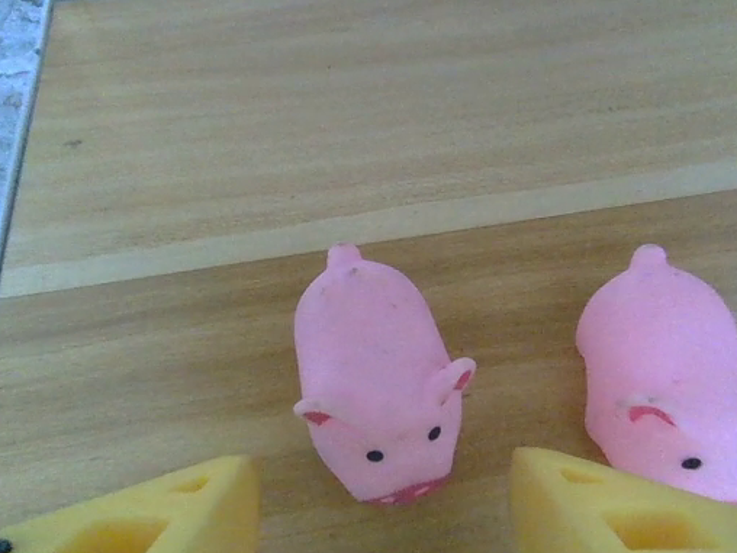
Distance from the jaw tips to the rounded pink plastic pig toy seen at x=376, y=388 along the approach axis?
1.0 cm

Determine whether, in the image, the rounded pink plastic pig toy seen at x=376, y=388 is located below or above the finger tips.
above

